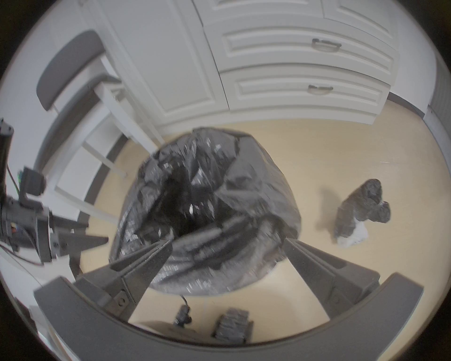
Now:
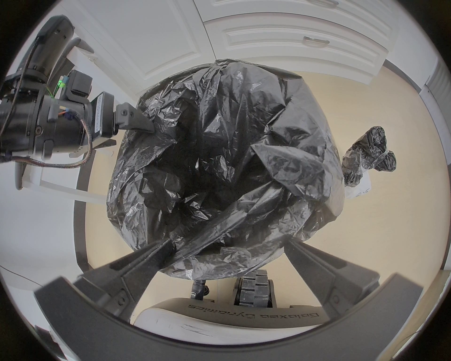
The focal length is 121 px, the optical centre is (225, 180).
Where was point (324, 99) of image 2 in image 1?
[326, 146]
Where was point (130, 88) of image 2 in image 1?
[150, 120]
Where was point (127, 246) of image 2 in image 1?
hidden
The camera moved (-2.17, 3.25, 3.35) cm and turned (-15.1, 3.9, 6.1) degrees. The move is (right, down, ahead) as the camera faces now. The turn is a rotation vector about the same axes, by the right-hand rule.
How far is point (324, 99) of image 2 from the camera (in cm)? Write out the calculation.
In image 1: (326, 146)
Lens distortion: too large to triangulate
Estimated depth: about 32.6 cm
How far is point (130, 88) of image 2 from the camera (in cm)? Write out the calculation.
In image 1: (150, 120)
Lens distortion: too large to triangulate
Estimated depth: about 43.3 cm
